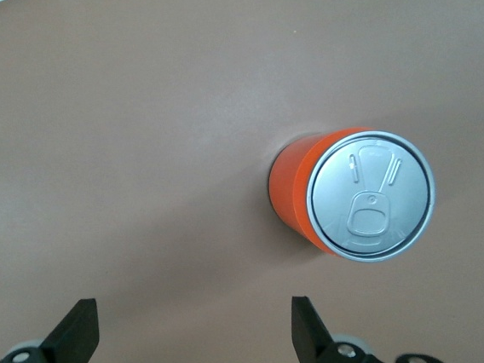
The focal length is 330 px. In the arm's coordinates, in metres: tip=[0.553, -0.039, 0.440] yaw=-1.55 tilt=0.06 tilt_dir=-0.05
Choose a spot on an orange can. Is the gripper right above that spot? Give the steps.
Orange can: pixel (351, 193)
Going straight down, the gripper lands at: (207, 200)
Gap right in the image ≈ 0.183 m
Gap up in the image ≈ 0.026 m
Image right, in the arm's axes = (cos(yaw), sin(yaw)) = (cos(-1.55), sin(-1.55)) = (0.021, -1.000)
Image up, in the arm's axes = (-sin(yaw), cos(yaw)) = (1.000, 0.021)
Move = gap right × image right + gap up × image up = 0.183 × (0.021, -1.000) + 0.026 × (1.000, 0.021) = (0.030, -0.182) m
Goal = tip + move = (0.553, -0.039) + (0.030, -0.182) = (0.583, -0.221) m
Length of the move = √(0.030² + (-0.182)²) = 0.184 m
Lined up (within 0.02 m)? 0.184 ≥ 0.02, so no
